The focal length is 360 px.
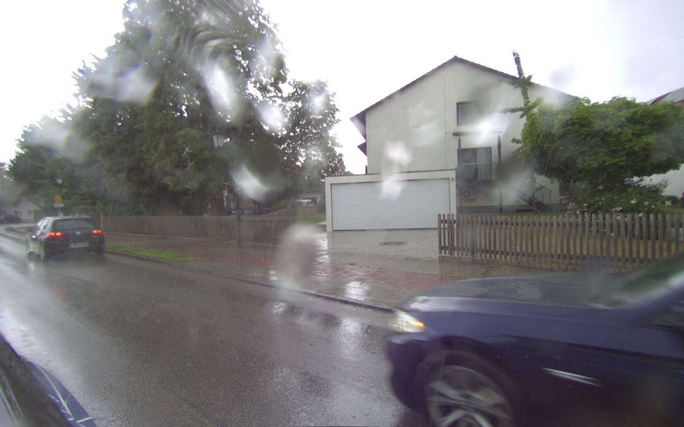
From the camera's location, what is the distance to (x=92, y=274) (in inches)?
361

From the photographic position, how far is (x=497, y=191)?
21029 millimetres

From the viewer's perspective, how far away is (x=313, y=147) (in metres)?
21.3

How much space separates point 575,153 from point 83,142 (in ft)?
86.3

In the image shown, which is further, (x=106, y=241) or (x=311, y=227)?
(x=311, y=227)

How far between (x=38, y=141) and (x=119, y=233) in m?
25.2

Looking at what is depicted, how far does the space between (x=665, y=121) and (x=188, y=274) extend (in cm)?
1238

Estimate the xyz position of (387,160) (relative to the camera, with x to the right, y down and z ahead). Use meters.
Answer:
(3.18, -3.17, 22.43)

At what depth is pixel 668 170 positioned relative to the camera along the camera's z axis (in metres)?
9.28

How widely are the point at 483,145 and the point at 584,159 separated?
11.9 meters

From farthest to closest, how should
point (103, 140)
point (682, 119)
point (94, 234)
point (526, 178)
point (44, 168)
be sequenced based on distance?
point (44, 168)
point (103, 140)
point (526, 178)
point (94, 234)
point (682, 119)

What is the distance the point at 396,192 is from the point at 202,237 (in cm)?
904

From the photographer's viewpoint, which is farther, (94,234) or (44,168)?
(44,168)

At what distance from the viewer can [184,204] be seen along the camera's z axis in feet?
62.3

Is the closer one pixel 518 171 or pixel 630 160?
pixel 630 160

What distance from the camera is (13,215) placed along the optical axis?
218 ft

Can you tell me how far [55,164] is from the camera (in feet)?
108

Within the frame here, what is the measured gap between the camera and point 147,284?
67.3 feet

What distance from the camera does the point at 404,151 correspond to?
22.2 meters

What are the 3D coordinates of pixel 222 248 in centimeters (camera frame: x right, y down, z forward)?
(-471, 145, 1467)

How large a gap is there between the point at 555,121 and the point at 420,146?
11941 millimetres

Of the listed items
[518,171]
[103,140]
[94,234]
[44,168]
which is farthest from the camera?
[44,168]

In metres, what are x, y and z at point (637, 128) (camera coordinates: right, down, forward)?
(7.57, -2.05, 8.94)
